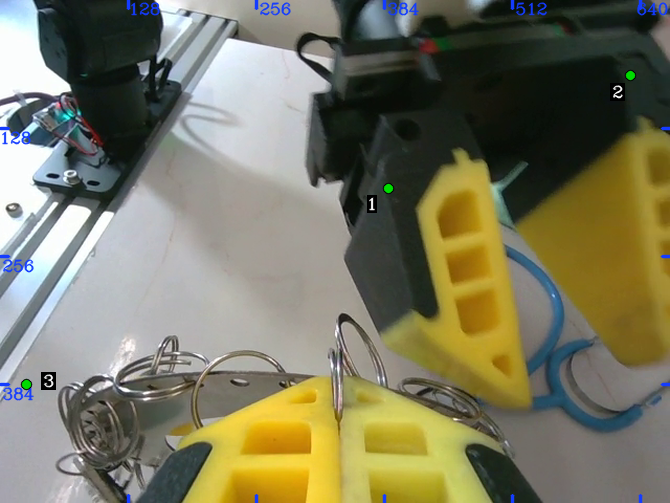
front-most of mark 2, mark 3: mark 2
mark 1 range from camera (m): 0.09
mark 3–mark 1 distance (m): 0.28
